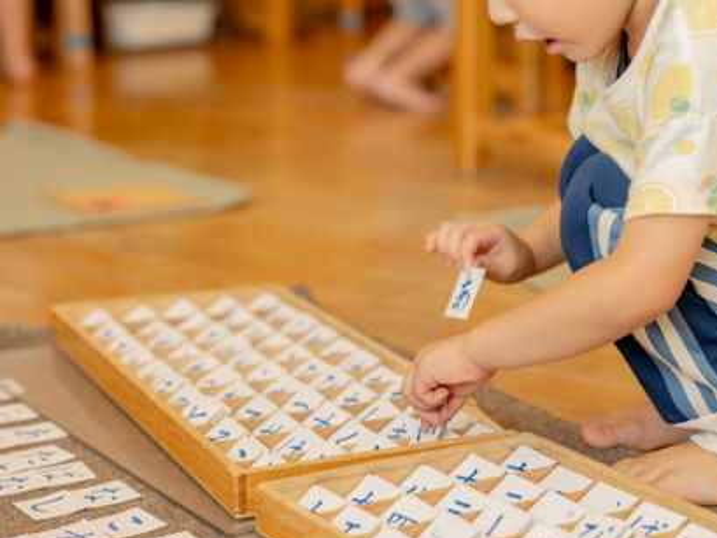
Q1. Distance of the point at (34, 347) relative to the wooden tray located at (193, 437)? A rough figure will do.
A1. Taking depth into account, the wooden tray located at (193, 437) and the point at (34, 347) are 0.4m apart.

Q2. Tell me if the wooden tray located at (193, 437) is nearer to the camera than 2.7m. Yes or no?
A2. Yes.

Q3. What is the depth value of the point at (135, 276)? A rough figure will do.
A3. From where the picture was taken, the point at (135, 276) is about 2.0m away.

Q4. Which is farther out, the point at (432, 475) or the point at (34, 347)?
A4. Of the pair the point at (432, 475) and the point at (34, 347), the one farther out is the point at (34, 347).

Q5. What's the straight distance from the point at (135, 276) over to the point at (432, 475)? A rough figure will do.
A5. Taking depth into account, the point at (135, 276) and the point at (432, 475) are 0.7m apart.

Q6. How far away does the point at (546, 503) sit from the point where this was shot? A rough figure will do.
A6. The point at (546, 503) is at a depth of 1.3m.

